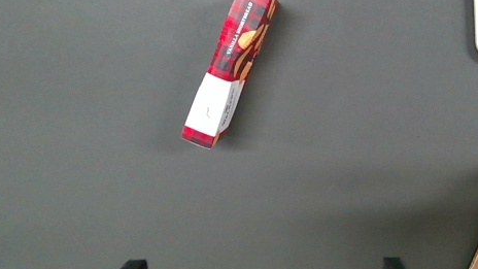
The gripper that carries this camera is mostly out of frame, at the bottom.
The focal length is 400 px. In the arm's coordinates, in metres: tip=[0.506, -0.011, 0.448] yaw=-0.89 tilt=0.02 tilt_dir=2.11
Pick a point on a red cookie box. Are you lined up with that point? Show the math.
Red cookie box: pixel (230, 61)
Going straight down, the gripper lands at: (287, 120)
Error right in the picture ≈ -0.064 m
Error up in the picture ≈ 0.085 m
Picture right, in the arm's axes = (cos(yaw), sin(yaw)) = (cos(-0.89), sin(-0.89)) = (0.629, -0.777)
Picture up, in the arm's axes = (-sin(yaw), cos(yaw)) = (0.777, 0.629)
Move = error right × picture right + error up × picture up = -0.064 × (0.629, -0.777) + 0.085 × (0.777, 0.629) = (0.026, 0.103) m
New position = tip + move = (0.506, -0.011) + (0.026, 0.103) = (0.532, 0.092) m
Length of the move = √(0.026² + 0.103²) = 0.106 m
Lined up (within 0.02 m)? 0.106 ≥ 0.02, so no
